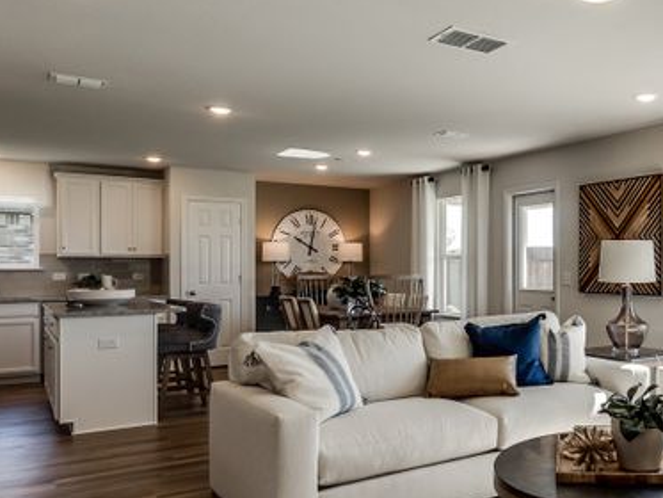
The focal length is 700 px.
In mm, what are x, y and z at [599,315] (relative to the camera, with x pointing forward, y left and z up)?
(6171, -2486, -628)

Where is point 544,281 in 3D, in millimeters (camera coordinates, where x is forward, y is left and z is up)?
(7056, -2223, -347)

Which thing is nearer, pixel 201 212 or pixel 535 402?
pixel 535 402

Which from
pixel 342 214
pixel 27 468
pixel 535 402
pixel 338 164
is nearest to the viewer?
pixel 535 402

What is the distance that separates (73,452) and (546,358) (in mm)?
3162

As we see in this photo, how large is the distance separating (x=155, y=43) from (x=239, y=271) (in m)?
5.58

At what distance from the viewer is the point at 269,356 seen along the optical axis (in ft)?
11.6

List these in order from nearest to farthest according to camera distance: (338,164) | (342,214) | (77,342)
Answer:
(77,342), (338,164), (342,214)

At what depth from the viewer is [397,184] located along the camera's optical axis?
33.9 ft

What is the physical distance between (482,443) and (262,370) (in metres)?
1.15

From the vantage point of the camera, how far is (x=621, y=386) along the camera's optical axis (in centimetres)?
393

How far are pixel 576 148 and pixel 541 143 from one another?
1.20ft

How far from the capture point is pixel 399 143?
7.08 meters

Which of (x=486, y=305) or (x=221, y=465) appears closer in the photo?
(x=221, y=465)

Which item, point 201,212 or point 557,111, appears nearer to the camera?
point 557,111

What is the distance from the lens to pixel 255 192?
995 cm

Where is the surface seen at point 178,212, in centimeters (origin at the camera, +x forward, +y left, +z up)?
(928, 168, 44)

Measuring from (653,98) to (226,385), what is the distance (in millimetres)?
3402

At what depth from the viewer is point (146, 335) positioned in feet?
19.8

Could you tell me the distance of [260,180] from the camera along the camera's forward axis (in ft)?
34.7

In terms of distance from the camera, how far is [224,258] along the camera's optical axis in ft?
31.3

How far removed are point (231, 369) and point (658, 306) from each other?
11.6 ft

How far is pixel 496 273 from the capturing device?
25.3ft
